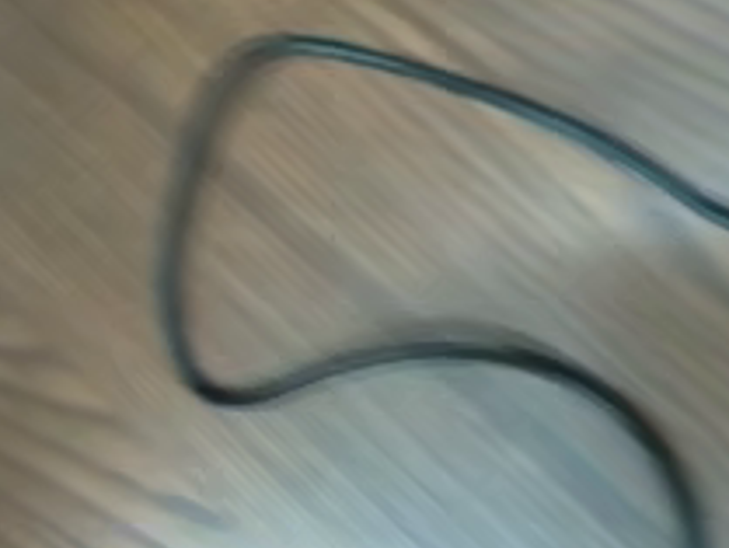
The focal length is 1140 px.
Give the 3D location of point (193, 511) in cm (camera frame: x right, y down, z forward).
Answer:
(-5.5, 7.5, 36.0)

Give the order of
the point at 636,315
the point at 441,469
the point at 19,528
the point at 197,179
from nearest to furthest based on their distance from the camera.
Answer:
1. the point at 636,315
2. the point at 441,469
3. the point at 197,179
4. the point at 19,528

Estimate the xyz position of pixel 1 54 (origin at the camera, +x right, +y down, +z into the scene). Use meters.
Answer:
(-0.123, -0.075, 0.378)

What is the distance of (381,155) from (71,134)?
11.1cm

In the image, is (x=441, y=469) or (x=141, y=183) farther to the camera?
(x=141, y=183)

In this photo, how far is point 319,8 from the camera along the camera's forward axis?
0.332m

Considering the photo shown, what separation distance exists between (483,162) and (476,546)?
109 mm

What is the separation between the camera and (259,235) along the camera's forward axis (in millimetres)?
345

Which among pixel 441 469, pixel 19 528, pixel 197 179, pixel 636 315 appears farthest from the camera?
pixel 19 528

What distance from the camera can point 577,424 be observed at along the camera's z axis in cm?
31.1

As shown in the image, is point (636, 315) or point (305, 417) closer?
point (636, 315)

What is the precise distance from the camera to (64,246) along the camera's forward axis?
37.3 centimetres

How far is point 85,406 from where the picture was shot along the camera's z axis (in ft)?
1.229

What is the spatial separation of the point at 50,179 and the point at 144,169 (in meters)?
0.037

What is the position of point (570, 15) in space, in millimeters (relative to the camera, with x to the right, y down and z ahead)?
(55, -69, 304)

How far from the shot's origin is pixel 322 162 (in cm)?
33.5

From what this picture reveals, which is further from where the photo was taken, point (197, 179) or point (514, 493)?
point (197, 179)

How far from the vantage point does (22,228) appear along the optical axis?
38.0cm

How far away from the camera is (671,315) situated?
299 millimetres

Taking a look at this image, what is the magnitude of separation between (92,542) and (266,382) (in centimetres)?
8.8

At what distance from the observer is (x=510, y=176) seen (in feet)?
1.028

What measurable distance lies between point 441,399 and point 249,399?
6.2cm

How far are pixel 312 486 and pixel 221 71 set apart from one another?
13.0 centimetres
